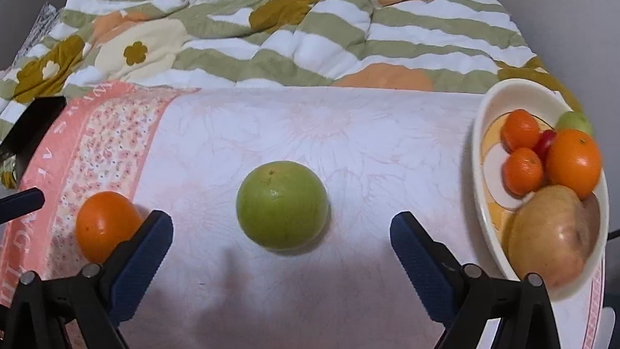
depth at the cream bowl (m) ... 0.162
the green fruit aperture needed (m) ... 0.052
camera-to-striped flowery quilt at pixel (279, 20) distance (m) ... 0.551
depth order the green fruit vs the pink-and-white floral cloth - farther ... pink-and-white floral cloth
